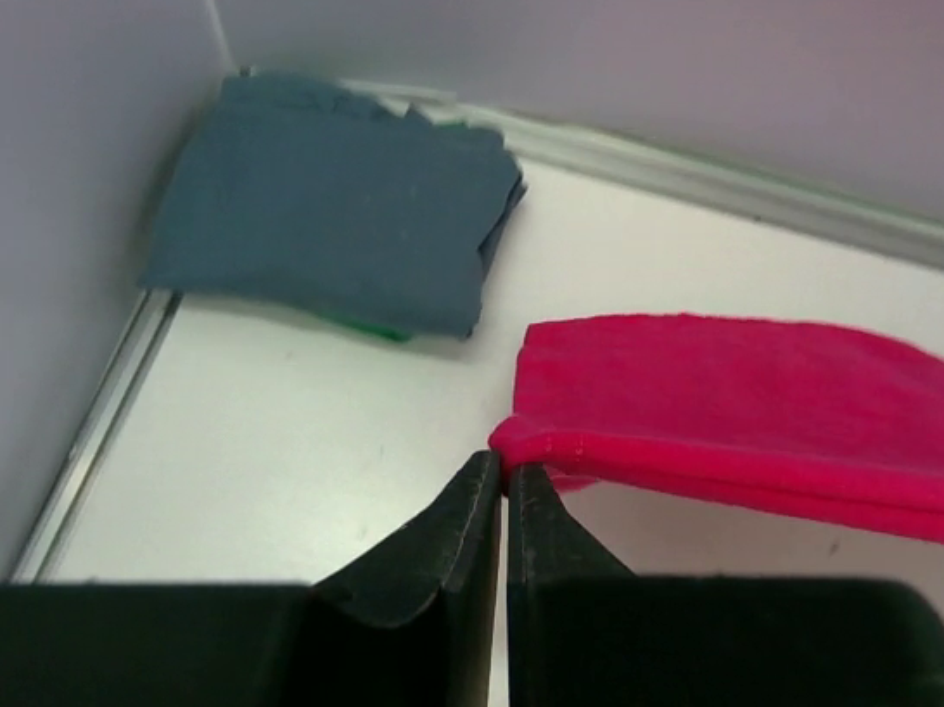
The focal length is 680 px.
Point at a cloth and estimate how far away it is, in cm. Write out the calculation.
Position in the image: (318, 201)
Edges: (174, 172), (499, 241)
Size in the image = sqrt((499 - 174)**2 + (241 - 172)**2) = 332 px
Real size ~ 28.1 cm
Depth = focal length * real size / size in the image = 680 * 28.1 / 332 = 57.6 cm
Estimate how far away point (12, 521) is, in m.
0.492
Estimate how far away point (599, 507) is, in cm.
53.6
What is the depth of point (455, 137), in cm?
57.8
